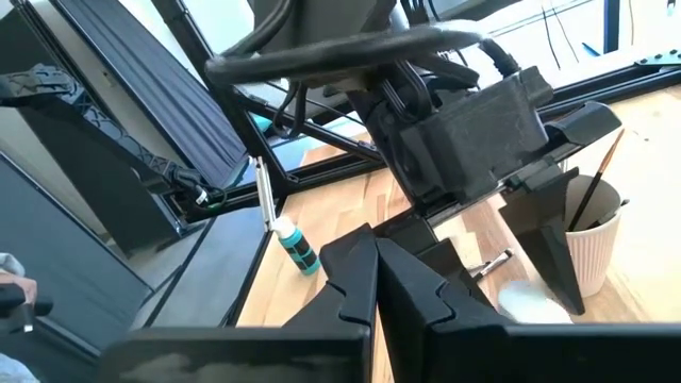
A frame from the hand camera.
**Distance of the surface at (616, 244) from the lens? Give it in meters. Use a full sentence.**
From the lens, the surface at (616, 244) is about 0.372 m away.

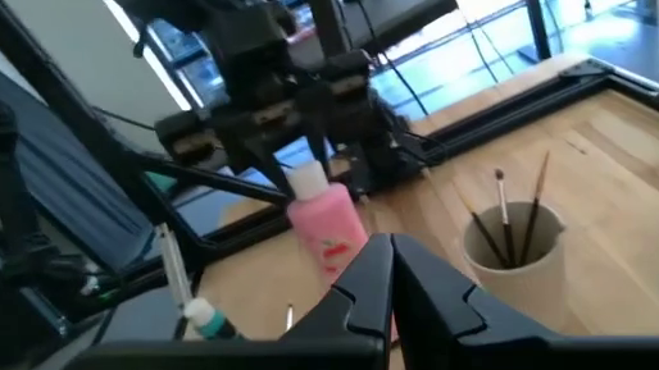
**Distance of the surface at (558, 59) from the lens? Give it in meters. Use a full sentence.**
From the lens, the surface at (558, 59) is about 0.740 m away.

